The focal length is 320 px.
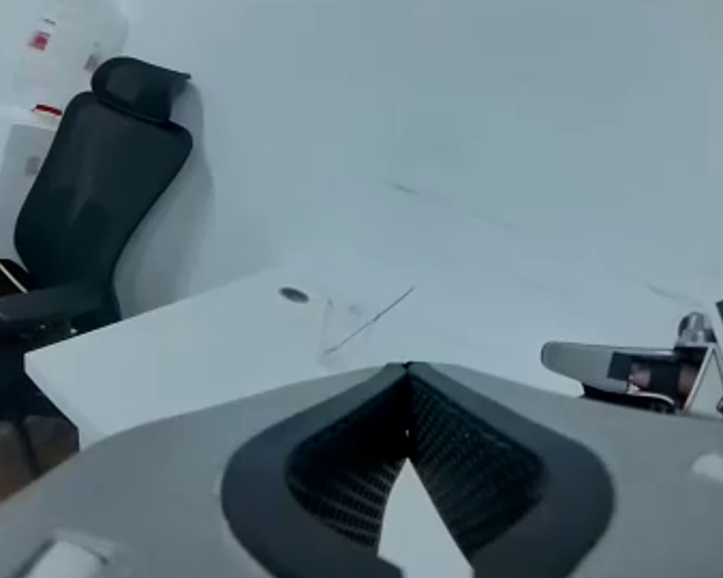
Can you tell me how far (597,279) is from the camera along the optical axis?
2.303ft

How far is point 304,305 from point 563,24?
0.98 metres

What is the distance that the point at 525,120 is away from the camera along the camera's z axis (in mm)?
648

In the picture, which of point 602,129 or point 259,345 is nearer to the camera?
point 259,345

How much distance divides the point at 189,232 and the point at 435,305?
28.38 inches

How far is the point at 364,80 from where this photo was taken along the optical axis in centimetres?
70.7

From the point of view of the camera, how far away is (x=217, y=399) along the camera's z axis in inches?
14.73

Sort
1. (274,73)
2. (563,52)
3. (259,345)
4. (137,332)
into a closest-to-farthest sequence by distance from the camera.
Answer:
(137,332) → (259,345) → (563,52) → (274,73)

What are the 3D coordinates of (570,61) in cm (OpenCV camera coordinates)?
(53.3, -56.9, 58.0)

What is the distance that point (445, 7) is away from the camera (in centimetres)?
61.4

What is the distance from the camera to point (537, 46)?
0.59 metres

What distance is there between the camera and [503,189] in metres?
0.70

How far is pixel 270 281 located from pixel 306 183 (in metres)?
0.26

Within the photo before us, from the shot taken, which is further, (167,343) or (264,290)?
(264,290)

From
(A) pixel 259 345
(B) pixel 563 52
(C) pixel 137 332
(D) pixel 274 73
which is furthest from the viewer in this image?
(D) pixel 274 73

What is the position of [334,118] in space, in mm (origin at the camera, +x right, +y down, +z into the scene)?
(-79, -426, 746)

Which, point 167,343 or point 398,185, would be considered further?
point 398,185

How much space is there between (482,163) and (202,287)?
0.85 metres

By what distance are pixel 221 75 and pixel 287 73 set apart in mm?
219

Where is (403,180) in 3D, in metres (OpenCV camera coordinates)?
(0.098, -0.261, 0.746)

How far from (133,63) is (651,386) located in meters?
1.28

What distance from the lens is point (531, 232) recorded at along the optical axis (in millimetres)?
710

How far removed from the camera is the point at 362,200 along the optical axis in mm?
778
